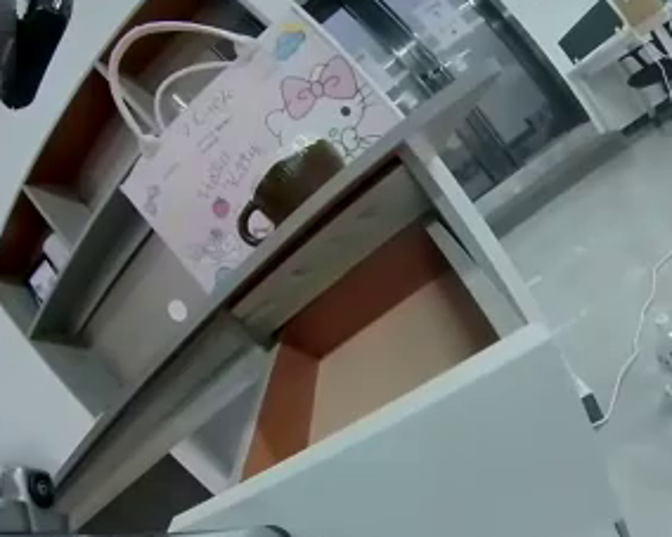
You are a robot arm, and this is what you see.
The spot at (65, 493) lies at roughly 41 centimeters from the camera.
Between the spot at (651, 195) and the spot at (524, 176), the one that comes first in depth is the spot at (651, 195).
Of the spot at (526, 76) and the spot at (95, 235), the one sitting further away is the spot at (526, 76).
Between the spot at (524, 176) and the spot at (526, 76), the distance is 90 centimeters.
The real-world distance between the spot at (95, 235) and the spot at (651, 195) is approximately 232 centimeters.
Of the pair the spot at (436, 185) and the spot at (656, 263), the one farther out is the spot at (656, 263).
